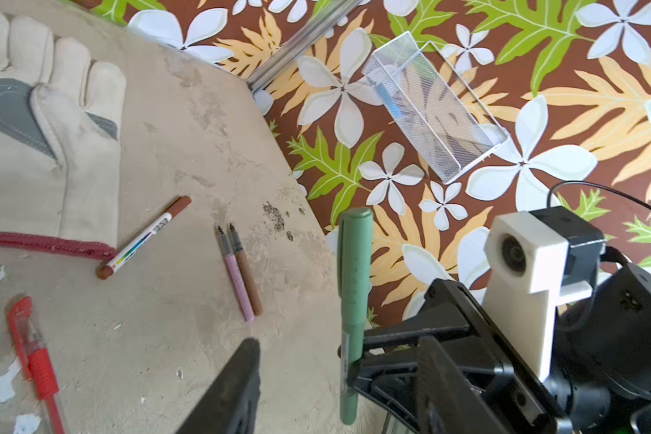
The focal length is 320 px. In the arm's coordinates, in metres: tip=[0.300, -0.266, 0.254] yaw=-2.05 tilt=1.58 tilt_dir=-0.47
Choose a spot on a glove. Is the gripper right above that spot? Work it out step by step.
Glove: pixel (11, 172)
Spot straight below the gripper: below the image
Gap right in the image ≈ -0.140 m
Gap up in the image ≈ 0.173 m
Image right, in the arm's axes = (cos(yaw), sin(yaw)) = (cos(-2.05), sin(-2.05)) = (-0.461, -0.887)
Image up, in the arm's axes = (-sin(yaw), cos(yaw)) = (0.887, -0.461)
Move = gap right * image right + gap up * image up = -0.140 * (-0.461, -0.887) + 0.173 * (0.887, -0.461) = (0.218, 0.044) m
New position = tip + move = (0.300, -0.266) + (0.218, 0.044) = (0.518, -0.222) m
Length of the move = sqrt(0.218^2 + 0.044^2) = 0.222 m
Lined up (within 0.02 m)? 0.222 >= 0.02, so no
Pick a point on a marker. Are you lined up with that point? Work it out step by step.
Marker: pixel (182, 203)
Spot straight below the gripper: below the image
Gap right in the image ≈ -0.024 m
Gap up in the image ≈ 0.279 m
Image right, in the arm's axes = (cos(yaw), sin(yaw)) = (cos(-2.05), sin(-2.05)) = (-0.461, -0.887)
Image up, in the arm's axes = (-sin(yaw), cos(yaw)) = (0.887, -0.461)
Move = gap right * image right + gap up * image up = -0.024 * (-0.461, -0.887) + 0.279 * (0.887, -0.461) = (0.259, -0.107) m
New position = tip + move = (0.300, -0.266) + (0.259, -0.107) = (0.559, -0.373) m
Length of the move = sqrt(0.259^2 + (-0.107)^2) = 0.280 m
Lined up (within 0.02 m)? 0.280 >= 0.02, so no
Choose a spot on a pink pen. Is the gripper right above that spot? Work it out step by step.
Pink pen: pixel (223, 239)
Spot straight below the gripper: below the image
Gap right in the image ≈ 0.044 m
Gap up in the image ≈ 0.289 m
Image right, in the arm's axes = (cos(yaw), sin(yaw)) = (cos(-2.05), sin(-2.05)) = (-0.461, -0.887)
Image up, in the arm's axes = (-sin(yaw), cos(yaw)) = (0.887, -0.461)
Move = gap right * image right + gap up * image up = 0.044 * (-0.461, -0.887) + 0.289 * (0.887, -0.461) = (0.236, -0.172) m
New position = tip + move = (0.300, -0.266) + (0.236, -0.172) = (0.536, -0.438) m
Length of the move = sqrt(0.236^2 + (-0.172)^2) = 0.292 m
Lined up (within 0.02 m)? 0.292 >= 0.02, so no
